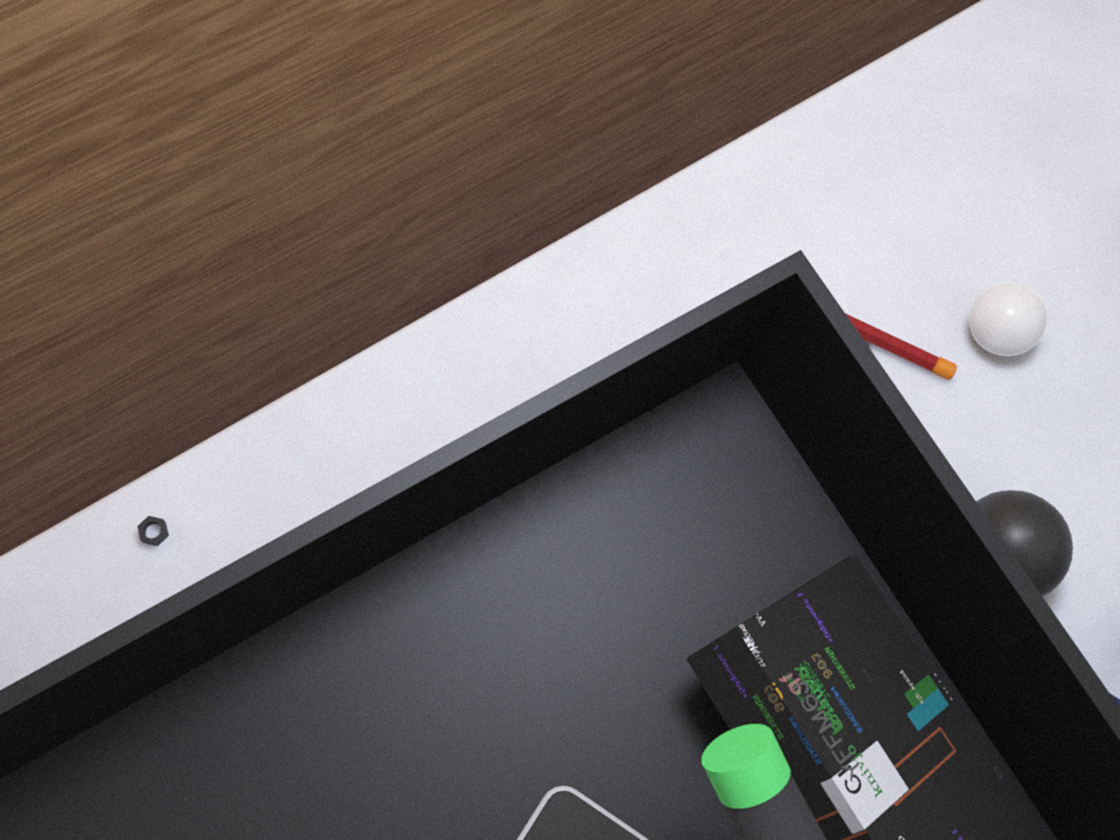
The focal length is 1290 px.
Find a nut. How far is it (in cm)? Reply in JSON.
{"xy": [147, 524], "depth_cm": 63.3}
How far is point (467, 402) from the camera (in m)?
0.672
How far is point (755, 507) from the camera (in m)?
0.667
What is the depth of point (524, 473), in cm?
64.1
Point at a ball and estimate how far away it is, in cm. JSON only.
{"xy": [1008, 318], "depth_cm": 67.6}
